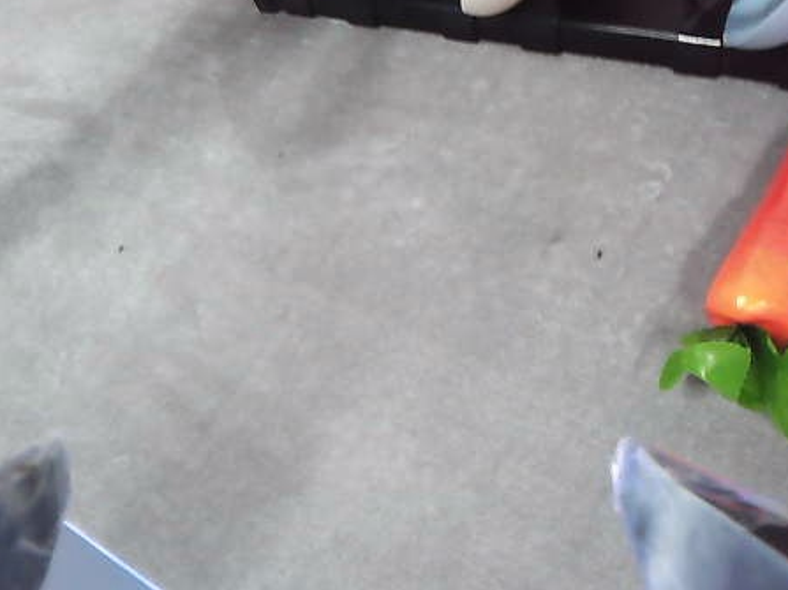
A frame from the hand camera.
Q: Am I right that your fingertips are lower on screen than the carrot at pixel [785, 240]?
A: yes
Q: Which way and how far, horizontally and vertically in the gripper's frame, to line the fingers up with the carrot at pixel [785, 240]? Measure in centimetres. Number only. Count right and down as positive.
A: 19.3, 2.8
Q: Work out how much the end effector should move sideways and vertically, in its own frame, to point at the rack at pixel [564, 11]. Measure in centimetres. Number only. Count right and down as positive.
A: 13.1, -6.5
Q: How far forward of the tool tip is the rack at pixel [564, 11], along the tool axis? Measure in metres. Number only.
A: 0.396
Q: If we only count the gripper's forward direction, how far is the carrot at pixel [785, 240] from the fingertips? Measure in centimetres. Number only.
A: 22.4
